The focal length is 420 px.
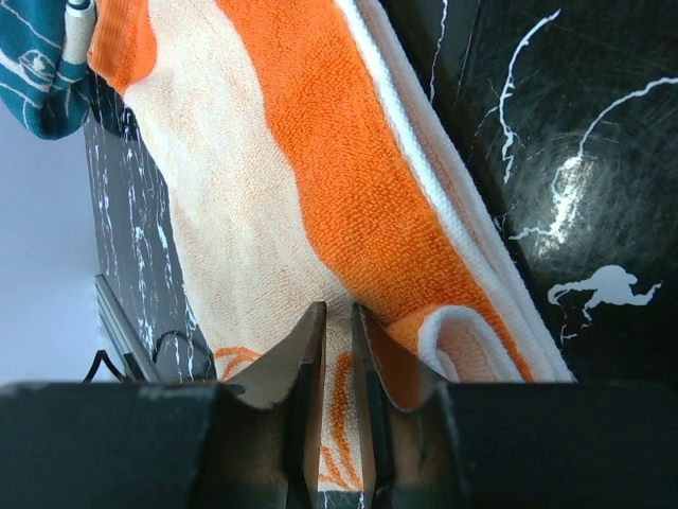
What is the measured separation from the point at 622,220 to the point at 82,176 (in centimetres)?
69.6

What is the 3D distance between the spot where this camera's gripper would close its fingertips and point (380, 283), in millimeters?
25

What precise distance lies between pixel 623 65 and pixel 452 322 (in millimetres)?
70

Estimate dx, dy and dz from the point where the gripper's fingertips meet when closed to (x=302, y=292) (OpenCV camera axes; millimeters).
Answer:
(-14, -6, 14)

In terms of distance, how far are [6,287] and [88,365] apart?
20.8 centimetres

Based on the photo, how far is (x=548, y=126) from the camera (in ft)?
0.329

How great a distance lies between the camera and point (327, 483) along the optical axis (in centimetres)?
15.8

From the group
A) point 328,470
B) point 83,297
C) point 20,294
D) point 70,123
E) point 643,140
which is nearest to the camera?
point 643,140

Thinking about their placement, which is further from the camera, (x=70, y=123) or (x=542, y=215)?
(x=70, y=123)

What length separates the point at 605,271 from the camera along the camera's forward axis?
0.096m

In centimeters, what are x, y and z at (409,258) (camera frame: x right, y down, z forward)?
(2.0, 0.0, 12.3)

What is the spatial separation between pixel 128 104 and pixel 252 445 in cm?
28.6

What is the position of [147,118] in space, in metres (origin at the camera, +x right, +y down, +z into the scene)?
(-0.120, -0.087, 0.254)

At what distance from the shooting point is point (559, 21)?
0.095 metres

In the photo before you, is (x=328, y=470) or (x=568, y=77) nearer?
(x=568, y=77)

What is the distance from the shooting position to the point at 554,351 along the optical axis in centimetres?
10.6

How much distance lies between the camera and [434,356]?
0.110 m

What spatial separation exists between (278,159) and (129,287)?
414 mm

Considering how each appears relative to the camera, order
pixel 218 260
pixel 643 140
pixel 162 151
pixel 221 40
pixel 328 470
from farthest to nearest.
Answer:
1. pixel 162 151
2. pixel 218 260
3. pixel 221 40
4. pixel 328 470
5. pixel 643 140

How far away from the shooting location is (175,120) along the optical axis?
229mm

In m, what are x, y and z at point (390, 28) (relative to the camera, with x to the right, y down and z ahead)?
(0.015, -0.072, 0.128)

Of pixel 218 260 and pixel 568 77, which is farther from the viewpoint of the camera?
pixel 218 260

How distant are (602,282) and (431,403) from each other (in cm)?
7.9

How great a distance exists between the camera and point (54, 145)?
0.574 metres

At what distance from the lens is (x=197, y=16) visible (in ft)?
0.652

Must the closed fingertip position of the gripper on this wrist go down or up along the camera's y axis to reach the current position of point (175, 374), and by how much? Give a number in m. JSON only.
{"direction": "down", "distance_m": 0.094}

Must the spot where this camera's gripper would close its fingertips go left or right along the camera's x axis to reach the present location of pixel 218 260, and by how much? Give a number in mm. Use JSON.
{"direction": "left", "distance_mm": 63}
